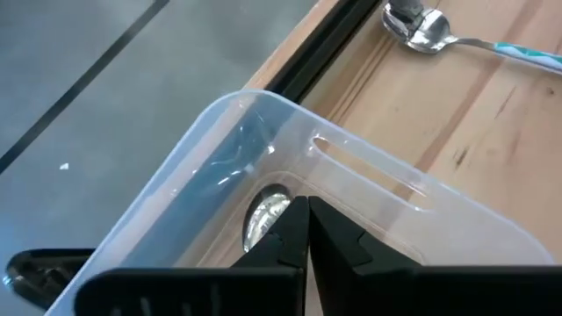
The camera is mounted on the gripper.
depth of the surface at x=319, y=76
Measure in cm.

about 20.4 cm

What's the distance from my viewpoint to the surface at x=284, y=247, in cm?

about 6.5 cm

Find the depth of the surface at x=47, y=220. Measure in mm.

about 1207 mm

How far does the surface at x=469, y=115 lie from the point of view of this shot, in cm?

about 18.2 cm

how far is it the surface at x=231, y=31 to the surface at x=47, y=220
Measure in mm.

about 1180 mm

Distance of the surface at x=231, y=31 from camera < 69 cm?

no

